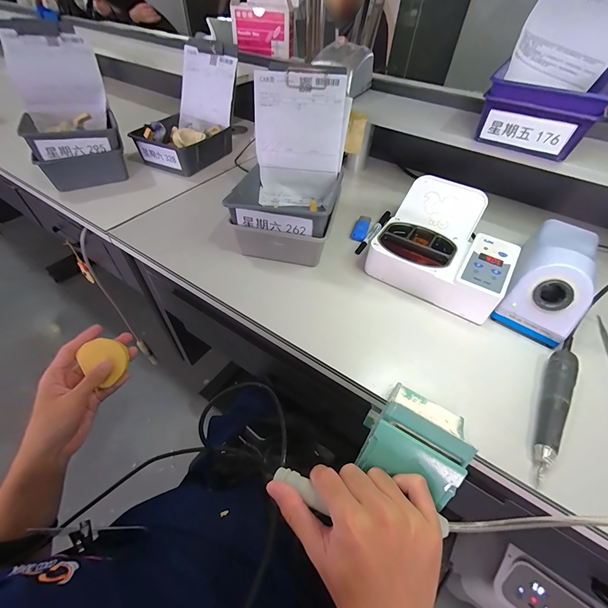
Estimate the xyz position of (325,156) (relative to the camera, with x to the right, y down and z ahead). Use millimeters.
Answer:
(36, -248, 502)

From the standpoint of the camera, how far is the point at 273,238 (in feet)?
1.460

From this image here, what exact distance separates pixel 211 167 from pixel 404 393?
2.047ft

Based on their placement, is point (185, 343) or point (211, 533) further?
point (185, 343)

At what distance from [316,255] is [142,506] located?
0.397m

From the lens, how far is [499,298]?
0.377 m

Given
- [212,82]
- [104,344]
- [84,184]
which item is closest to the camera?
[104,344]

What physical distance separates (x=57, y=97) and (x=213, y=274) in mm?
504

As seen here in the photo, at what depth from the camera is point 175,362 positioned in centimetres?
124.6

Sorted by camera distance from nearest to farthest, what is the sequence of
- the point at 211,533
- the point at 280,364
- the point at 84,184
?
the point at 211,533 < the point at 280,364 < the point at 84,184

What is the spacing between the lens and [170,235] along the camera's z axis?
0.636 metres

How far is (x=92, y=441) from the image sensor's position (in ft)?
3.583

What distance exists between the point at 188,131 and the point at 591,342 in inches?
31.30

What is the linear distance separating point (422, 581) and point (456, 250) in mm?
381

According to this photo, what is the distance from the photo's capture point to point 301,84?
469 millimetres

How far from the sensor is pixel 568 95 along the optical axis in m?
0.398

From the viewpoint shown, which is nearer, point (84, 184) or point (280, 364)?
point (280, 364)

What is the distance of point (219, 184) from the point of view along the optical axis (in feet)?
2.160

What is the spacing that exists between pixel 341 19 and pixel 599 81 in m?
1.170

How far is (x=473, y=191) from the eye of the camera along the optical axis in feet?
1.649

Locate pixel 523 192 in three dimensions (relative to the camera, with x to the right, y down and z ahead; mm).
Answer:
(475, -242, 645)

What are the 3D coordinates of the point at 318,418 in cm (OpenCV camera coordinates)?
(2.5, 19.2, 49.9)

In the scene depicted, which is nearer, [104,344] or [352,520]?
[352,520]
